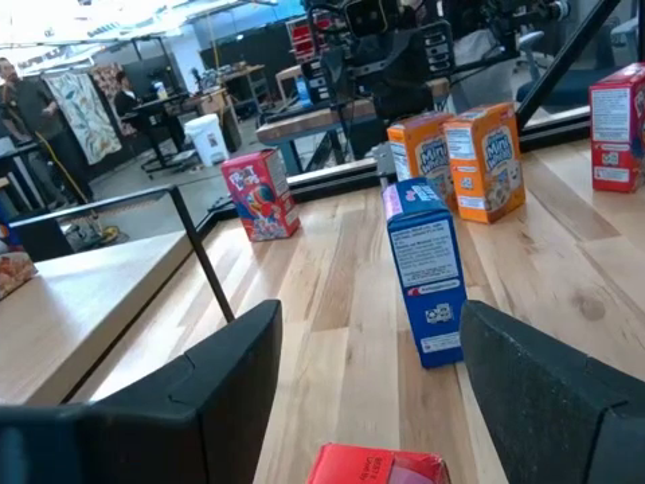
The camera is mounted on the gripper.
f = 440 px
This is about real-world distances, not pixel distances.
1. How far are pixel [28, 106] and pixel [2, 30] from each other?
approximately 0.77 m
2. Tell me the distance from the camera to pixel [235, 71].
approximately 4.43 m
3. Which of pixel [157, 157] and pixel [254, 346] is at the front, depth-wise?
pixel [254, 346]
